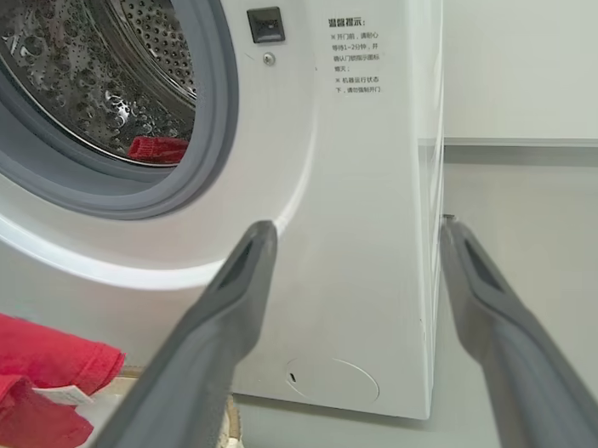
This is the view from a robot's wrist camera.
From where this photo was taken, how far away is the surface at (180,349)? Use meters.
0.074 meters
I'd like the distance from the camera to the surface at (338,411). Use meters.
0.522 meters
Work out whether the surface at (486,152) or the surface at (270,405) is the more distant one.
the surface at (486,152)
Work out how far the surface at (96,314) is from the camera's viewpoint. Use meters.
0.505 meters
Is the gap between the camera and the surface at (58,258) smaller than 0.7 meters? Reply YES or NO.
YES
How much distance separates the camera from the surface at (541,31)? Use meters.
0.703 meters
